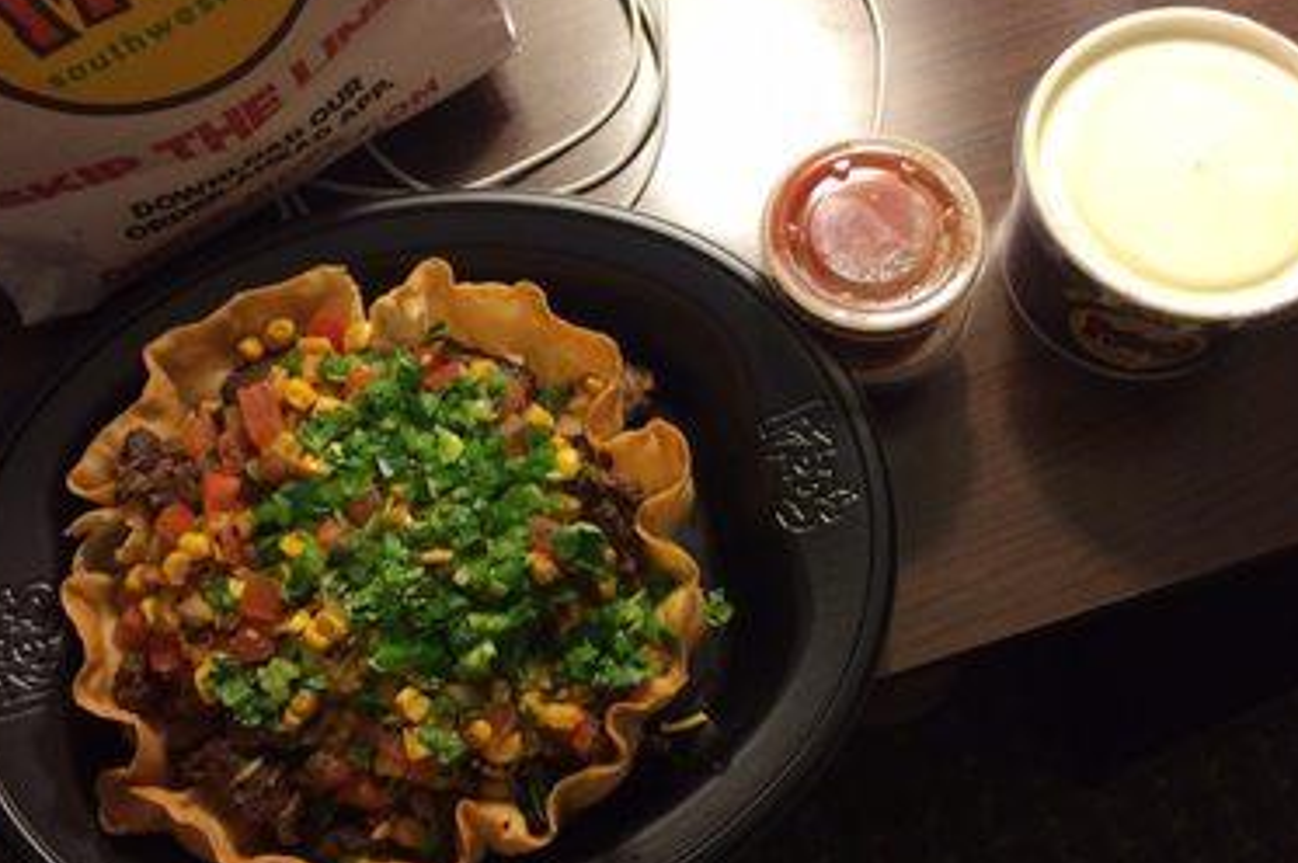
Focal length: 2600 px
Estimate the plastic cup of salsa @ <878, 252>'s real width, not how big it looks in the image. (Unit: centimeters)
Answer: Maybe 6.1 centimeters.
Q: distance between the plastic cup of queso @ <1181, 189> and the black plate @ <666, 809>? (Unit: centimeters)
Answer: approx 19.5 centimeters
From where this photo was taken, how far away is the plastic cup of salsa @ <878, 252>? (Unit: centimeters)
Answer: Its depth is about 64.6 centimeters.
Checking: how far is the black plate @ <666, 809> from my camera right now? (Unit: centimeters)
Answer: Depth: 62.1 centimeters.
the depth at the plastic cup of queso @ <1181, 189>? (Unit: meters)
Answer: 0.632 meters from the camera.
